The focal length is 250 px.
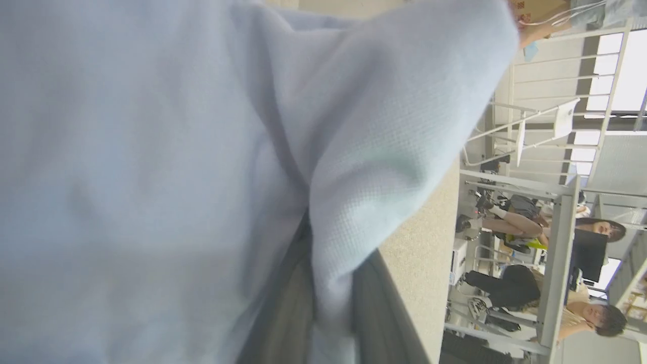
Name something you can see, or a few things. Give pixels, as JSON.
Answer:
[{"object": "light blue garment", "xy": [151, 151]}]

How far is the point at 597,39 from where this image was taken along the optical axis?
1.950 meters
